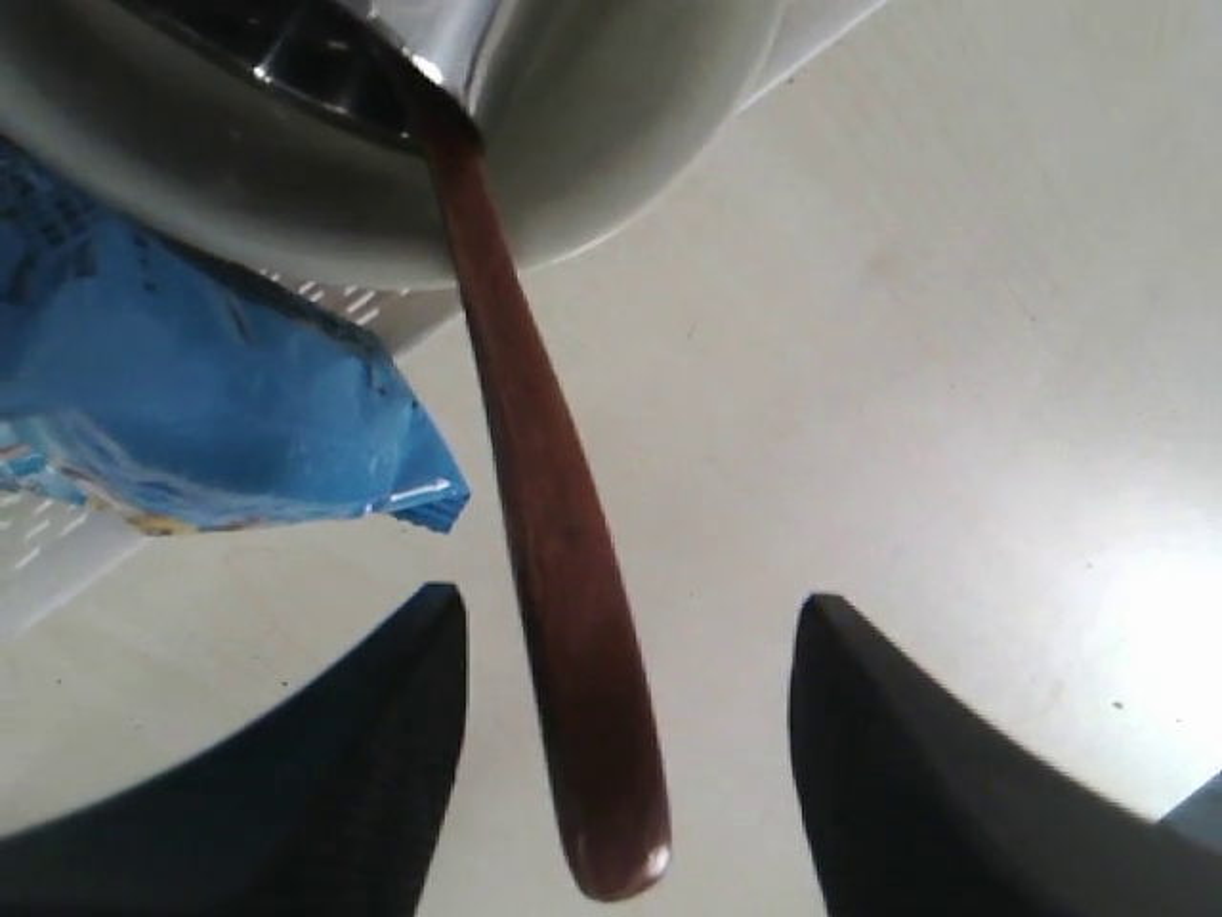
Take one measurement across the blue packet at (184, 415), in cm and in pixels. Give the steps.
True span ≈ 3.4 cm
Edge pixels: (134, 510), (257, 277)
Span in pixels = √((257 − 134)² + (510 − 277)²) = 263 px
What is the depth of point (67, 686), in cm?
26.6
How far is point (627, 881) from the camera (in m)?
0.12
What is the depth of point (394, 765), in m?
0.09
